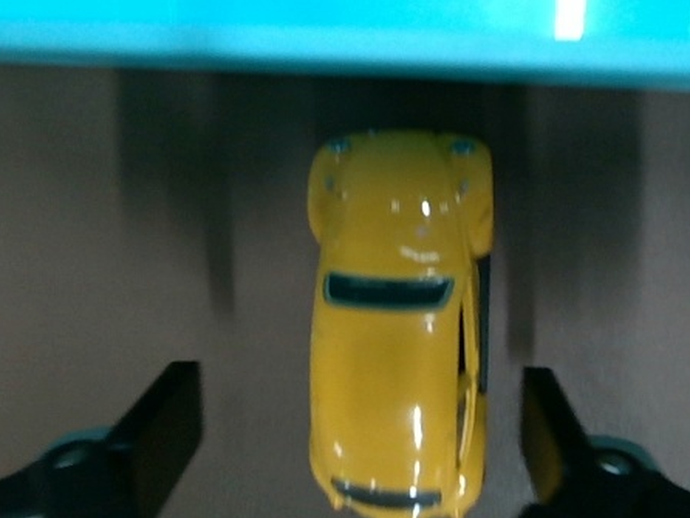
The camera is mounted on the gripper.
the car located at [398, 328] from fingertips, gripper axes (inches; count right and down and forward as positive) = 0.4, -1.1, -0.8
